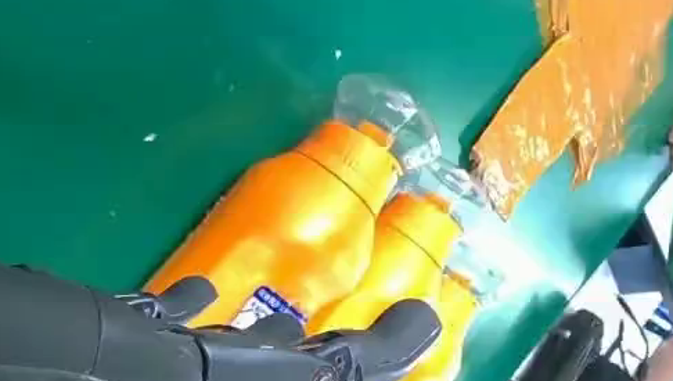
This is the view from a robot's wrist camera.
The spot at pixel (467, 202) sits 0.384m from the camera.
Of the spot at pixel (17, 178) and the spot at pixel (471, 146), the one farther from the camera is the spot at pixel (471, 146).
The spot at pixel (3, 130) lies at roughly 0.211m from the camera.
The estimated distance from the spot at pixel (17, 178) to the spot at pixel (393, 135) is 0.173m.
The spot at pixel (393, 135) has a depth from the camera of 0.302m.
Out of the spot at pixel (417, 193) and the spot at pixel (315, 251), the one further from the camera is the spot at pixel (417, 193).
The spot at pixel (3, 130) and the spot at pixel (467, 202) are 0.269m apart.
